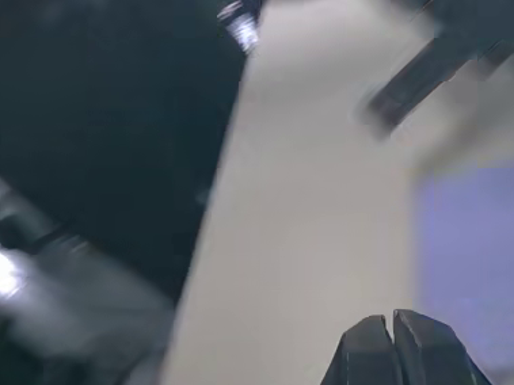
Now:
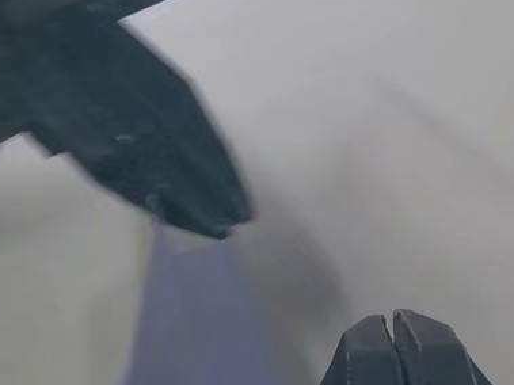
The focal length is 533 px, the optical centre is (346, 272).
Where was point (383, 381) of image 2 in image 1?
on the gripper
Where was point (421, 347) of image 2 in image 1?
on the gripper
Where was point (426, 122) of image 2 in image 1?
out of view
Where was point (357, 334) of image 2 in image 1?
on the gripper
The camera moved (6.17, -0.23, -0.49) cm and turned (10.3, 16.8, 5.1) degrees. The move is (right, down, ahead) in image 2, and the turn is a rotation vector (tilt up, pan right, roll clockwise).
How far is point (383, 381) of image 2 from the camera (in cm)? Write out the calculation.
Match in image 1: it moves with the camera, so can't triangulate
Estimated depth ~ 7.0 cm
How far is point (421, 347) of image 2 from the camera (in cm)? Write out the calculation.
Match in image 1: it moves with the camera, so can't triangulate
Estimated depth ~ 7.5 cm
